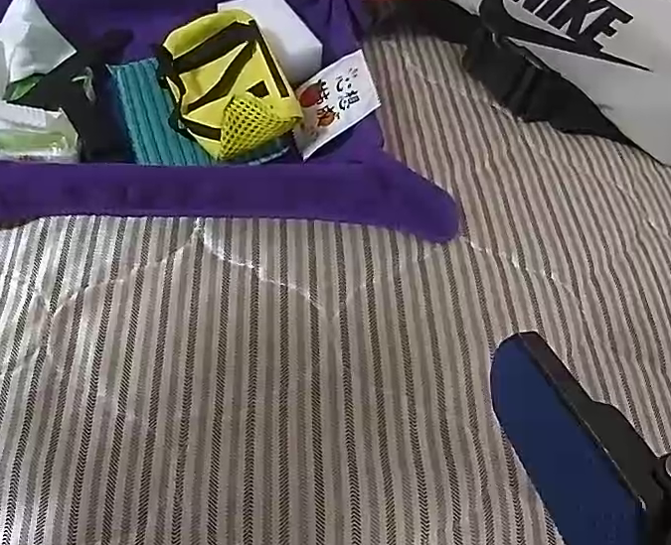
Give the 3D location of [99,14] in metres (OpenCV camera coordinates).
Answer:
(-0.189, -0.207, 0.437)

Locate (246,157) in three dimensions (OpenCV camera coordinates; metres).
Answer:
(-0.054, -0.070, 0.363)

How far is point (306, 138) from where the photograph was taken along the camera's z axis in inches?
15.15

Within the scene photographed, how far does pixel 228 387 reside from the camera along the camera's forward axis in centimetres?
30.3

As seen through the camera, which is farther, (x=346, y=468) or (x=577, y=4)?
(x=577, y=4)

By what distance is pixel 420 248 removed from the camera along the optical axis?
362 millimetres

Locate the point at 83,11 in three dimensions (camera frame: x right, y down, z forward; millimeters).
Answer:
(-202, -209, 432)

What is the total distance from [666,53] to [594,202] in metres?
0.116

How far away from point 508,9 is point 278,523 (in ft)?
1.266

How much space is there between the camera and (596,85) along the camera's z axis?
41.4cm

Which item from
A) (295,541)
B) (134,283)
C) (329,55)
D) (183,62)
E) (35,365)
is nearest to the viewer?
(295,541)

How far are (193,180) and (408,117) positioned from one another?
6.77 inches

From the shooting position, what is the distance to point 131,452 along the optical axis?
0.278 meters

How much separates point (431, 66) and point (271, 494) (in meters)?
0.340

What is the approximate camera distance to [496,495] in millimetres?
284

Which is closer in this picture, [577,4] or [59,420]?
[59,420]

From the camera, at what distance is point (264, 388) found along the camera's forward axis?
306 millimetres

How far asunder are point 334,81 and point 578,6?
19.0cm

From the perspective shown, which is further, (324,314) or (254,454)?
(324,314)

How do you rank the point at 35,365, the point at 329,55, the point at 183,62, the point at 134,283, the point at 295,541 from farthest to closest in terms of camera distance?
the point at 329,55 → the point at 183,62 → the point at 134,283 → the point at 35,365 → the point at 295,541

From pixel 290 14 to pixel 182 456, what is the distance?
1.046 feet

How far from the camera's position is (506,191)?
39.4 centimetres

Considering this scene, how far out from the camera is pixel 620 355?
33.5 cm
